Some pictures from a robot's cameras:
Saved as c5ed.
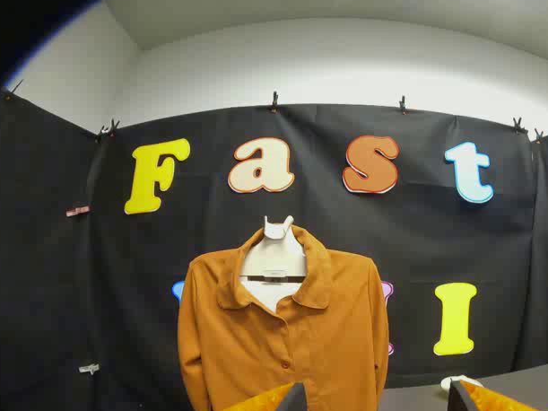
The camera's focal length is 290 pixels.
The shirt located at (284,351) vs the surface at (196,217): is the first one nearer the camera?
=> yes
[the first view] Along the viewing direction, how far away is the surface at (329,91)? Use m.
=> 1.113 m
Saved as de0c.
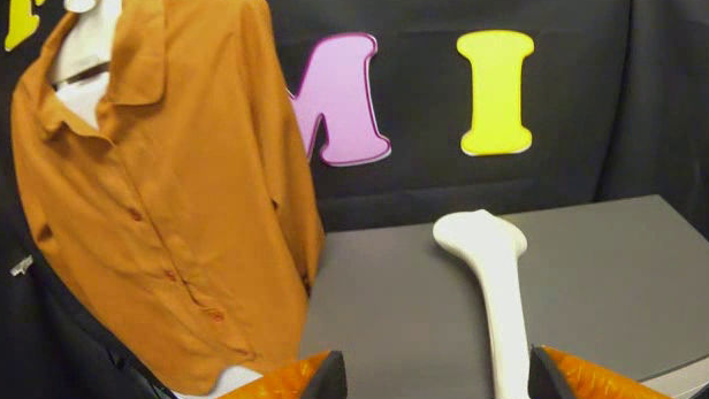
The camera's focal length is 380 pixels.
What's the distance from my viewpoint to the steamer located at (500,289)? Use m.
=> 0.330 m
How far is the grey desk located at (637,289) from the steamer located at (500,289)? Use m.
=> 0.168 m
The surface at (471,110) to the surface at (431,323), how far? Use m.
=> 0.546 m
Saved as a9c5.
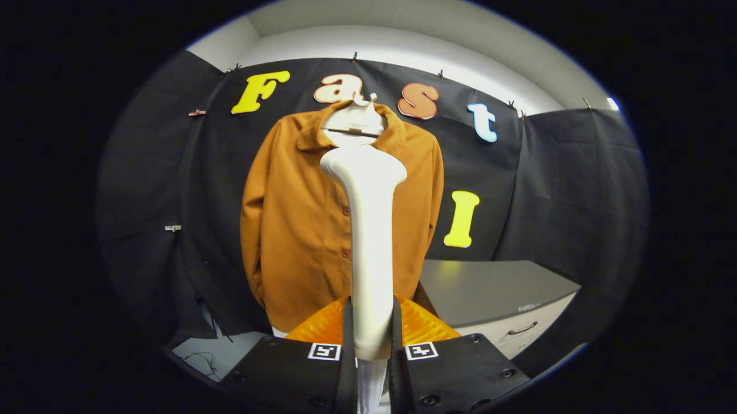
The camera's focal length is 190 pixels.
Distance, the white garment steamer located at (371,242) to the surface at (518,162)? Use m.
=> 1.175 m
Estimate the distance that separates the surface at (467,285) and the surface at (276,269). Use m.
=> 0.425 m
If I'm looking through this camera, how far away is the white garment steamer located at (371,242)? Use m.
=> 0.120 m
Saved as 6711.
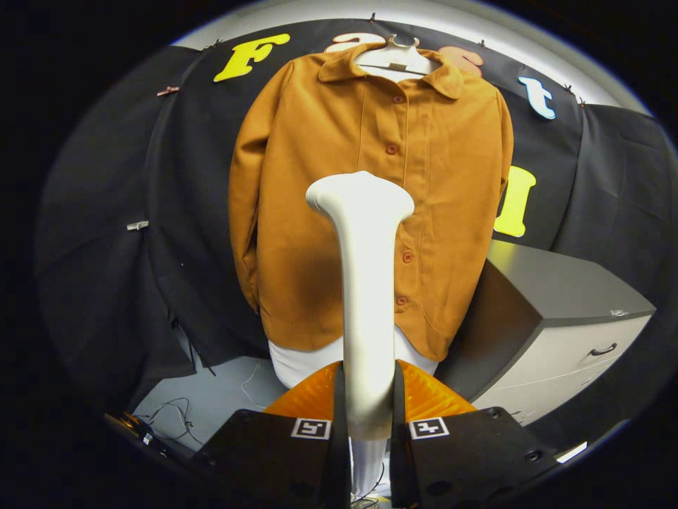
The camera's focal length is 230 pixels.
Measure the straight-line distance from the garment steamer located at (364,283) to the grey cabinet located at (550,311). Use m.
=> 0.223 m
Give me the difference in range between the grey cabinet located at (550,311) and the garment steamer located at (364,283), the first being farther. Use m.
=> 0.042 m
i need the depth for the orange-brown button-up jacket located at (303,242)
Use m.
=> 0.332 m
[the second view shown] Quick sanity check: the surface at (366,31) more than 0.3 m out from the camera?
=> yes
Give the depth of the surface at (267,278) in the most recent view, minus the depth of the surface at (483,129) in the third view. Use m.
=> -0.439 m
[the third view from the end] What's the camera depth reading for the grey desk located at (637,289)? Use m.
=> 0.316 m
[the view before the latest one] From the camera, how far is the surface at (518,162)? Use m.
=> 0.835 m
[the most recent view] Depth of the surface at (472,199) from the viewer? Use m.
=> 0.287 m
